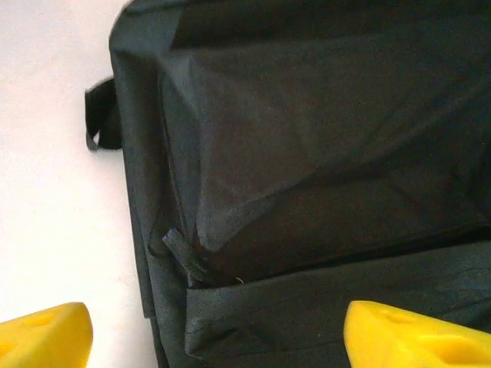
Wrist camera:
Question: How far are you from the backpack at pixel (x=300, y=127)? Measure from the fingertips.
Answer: 13.1cm.

